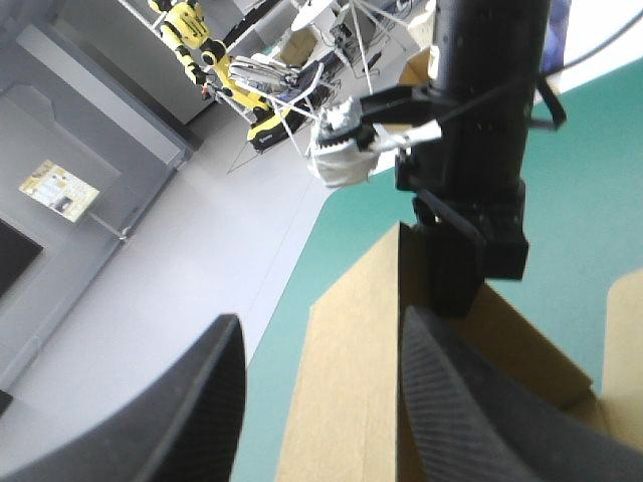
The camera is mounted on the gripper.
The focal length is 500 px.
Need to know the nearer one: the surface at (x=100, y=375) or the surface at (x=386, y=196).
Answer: The surface at (x=386, y=196), it seems.
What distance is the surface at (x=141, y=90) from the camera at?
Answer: It's 4.84m away.
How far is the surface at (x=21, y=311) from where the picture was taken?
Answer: Maybe 4.68m.
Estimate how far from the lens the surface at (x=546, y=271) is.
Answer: That's 0.47m.
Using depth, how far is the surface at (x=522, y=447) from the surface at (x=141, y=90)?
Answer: About 5.23m, straight-line.
